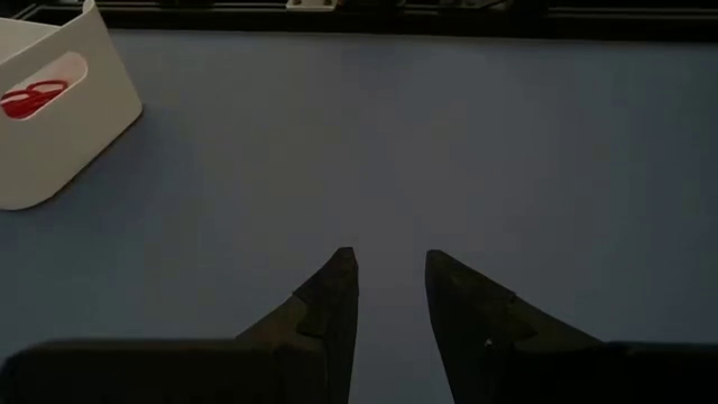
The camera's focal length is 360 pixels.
what's the in-plane offset to the white basket seen at (45,135) from the tool tip's line
Tell me briefly.
Answer: About 8.2 in to the left and 0.8 in up.
How far forward of the tool tip is the white basket seen at (45,135), along the tool axis? Tell me briefly.
Answer: I'd say 5.0 in.
